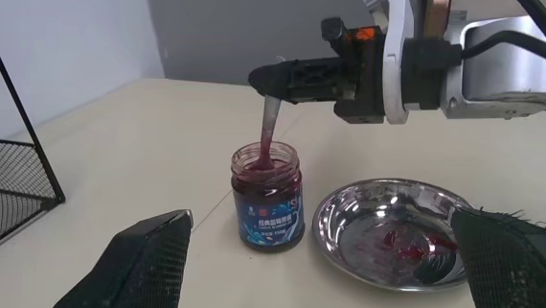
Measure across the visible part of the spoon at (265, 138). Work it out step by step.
Real size ≈ 5.8 cm
Endpoints: (262, 170), (270, 96)
Apparent size = √((270 − 262)² + (170 − 96)²) = 74 px
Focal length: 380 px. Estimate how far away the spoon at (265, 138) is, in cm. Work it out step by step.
Depth = focal length × real size ÷ apparent size = 380 × 5.8 ÷ 74 = 29.8 cm
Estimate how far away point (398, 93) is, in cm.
24.0
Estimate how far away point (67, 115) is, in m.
0.64
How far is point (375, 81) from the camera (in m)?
0.25
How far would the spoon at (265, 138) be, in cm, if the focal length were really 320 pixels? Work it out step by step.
Depth = focal length × real size ÷ apparent size = 320 × 5.8 ÷ 74 = 25.1 cm
